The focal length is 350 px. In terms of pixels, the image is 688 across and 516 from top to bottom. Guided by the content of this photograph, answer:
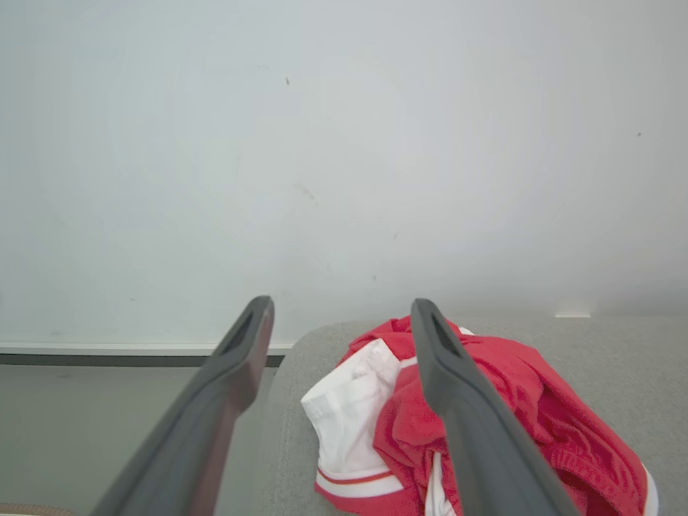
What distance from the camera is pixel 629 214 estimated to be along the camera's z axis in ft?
1.88

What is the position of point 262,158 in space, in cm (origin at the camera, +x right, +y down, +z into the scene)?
(-12.7, -15.2, 55.2)

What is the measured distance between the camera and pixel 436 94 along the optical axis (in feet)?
1.63

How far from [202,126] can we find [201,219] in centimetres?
15.5

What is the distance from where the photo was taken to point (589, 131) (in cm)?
51.0

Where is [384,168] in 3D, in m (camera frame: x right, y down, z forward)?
(0.061, -0.139, 0.554)

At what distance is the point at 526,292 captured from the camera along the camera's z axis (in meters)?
0.67

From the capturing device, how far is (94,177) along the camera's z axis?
1.888ft

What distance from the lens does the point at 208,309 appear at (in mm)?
718

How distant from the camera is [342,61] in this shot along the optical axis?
1.579ft

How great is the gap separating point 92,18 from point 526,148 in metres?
0.62

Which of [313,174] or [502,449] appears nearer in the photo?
[502,449]

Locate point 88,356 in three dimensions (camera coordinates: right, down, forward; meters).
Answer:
(-0.601, 0.230, 0.790)

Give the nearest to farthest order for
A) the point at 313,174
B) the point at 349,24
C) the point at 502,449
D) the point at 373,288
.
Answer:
the point at 502,449
the point at 349,24
the point at 313,174
the point at 373,288

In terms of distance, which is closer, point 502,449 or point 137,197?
point 502,449

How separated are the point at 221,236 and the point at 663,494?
64.4 centimetres

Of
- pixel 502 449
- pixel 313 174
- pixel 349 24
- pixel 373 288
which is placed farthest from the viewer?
pixel 373 288

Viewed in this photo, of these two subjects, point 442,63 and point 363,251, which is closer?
point 442,63

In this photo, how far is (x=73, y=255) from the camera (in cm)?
65.5

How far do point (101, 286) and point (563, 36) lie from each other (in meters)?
0.87

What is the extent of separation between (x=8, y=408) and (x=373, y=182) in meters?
0.91

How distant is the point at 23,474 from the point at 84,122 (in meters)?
0.65

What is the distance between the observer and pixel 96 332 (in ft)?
2.50
